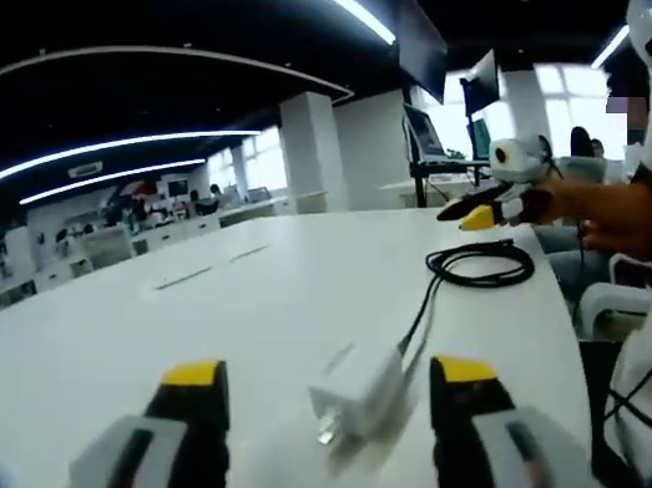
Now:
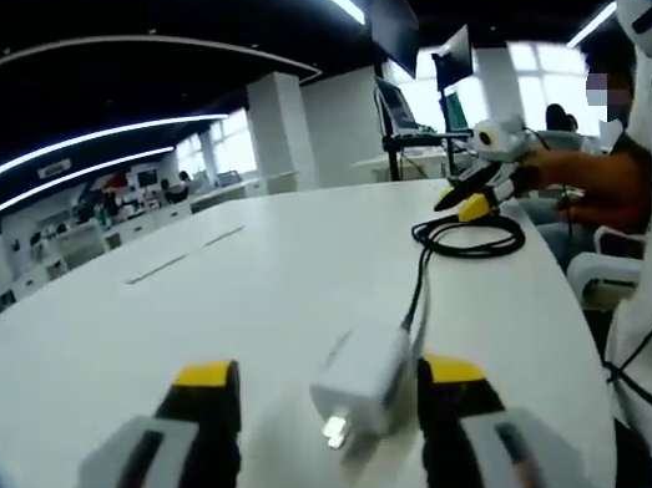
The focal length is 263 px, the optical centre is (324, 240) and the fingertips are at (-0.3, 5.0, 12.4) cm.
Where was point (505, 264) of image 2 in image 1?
[512, 293]
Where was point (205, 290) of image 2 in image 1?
[224, 303]
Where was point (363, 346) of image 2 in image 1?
[361, 356]
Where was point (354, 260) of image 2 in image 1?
[366, 285]
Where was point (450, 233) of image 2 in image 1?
[462, 262]
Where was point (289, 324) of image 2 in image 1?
[297, 338]
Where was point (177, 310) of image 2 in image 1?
[196, 319]
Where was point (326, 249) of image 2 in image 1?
[341, 273]
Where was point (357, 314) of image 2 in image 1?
[361, 332]
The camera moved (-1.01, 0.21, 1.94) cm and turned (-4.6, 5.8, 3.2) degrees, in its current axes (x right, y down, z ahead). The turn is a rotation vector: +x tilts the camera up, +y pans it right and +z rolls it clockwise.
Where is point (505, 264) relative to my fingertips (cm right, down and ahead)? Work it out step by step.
In image 1: (512, 293)
Lens distortion: too large to triangulate
Depth by eye ≈ 21.2 cm
Right of the camera ≈ 17.7 cm
Down from the camera ≈ 2.3 cm
From the fingertips = (right, down, depth) − fingertips = (17.7, 2.3, 21.2) − (-0.3, 5.0, 12.4) = (18.0, -2.7, 8.8) cm
Between the fingers? no
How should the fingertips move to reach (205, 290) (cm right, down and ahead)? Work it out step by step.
In image 1: (224, 303)
Lens distortion: small
With the camera's turn undone = (224, 303) rotated by (4.6, -5.8, -3.2) degrees = (198, 290)
Parallax in x = 198 − 205 = -7 px, too small to triangulate
Depth by eye ≈ 29.7 cm
Right of the camera ≈ -14.8 cm
Down from the camera ≈ 6.2 cm
From the fingertips = (right, down, depth) − fingertips = (-14.8, 6.2, 29.7) − (-0.3, 5.0, 12.4) = (-14.5, 1.2, 17.3) cm
Between the fingers? no
